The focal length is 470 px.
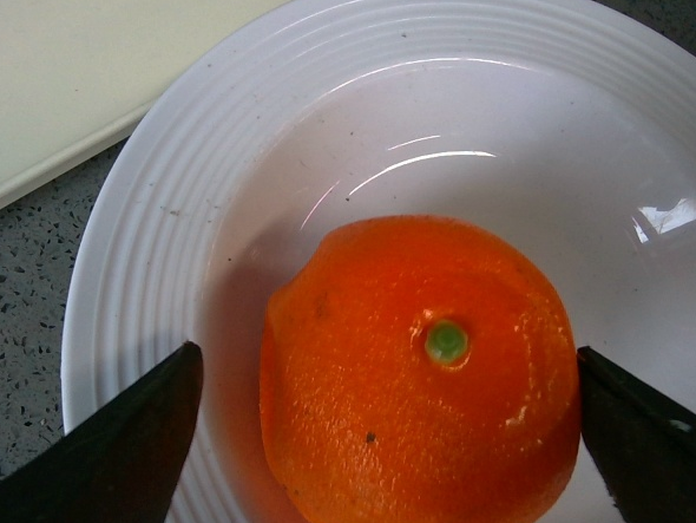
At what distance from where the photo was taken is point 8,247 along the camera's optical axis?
0.469ft

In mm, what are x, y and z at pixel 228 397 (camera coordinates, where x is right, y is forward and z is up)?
(-29, 115, -33)

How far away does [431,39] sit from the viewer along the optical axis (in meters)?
0.148

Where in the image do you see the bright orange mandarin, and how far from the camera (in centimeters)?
(422, 419), 8.4 centimeters

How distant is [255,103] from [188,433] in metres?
0.088

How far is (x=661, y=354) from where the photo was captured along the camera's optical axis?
5.94 inches

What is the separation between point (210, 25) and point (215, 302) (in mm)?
115

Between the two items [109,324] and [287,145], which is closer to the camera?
[109,324]

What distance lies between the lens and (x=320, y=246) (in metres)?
0.105

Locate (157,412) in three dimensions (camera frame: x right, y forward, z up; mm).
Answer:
(-33, 80, -26)

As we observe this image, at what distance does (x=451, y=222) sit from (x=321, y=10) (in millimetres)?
82

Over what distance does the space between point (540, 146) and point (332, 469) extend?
0.127 metres

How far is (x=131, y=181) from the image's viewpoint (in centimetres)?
11.6

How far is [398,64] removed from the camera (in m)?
0.146

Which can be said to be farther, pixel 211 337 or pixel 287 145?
pixel 287 145

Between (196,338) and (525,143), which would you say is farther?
(525,143)

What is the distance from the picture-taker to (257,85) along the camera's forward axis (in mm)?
133

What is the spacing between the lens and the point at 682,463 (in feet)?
0.239
